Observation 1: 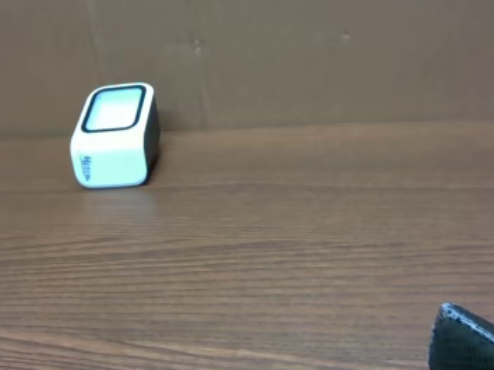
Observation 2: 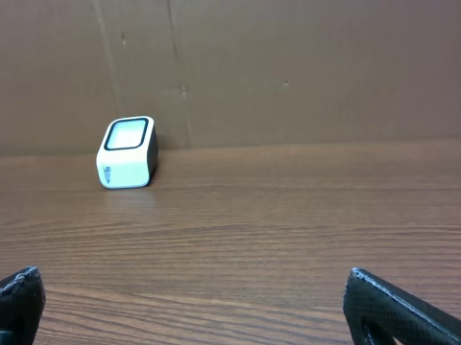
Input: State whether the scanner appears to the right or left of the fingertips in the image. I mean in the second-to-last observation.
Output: Left.
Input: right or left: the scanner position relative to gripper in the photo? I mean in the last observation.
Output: Left.
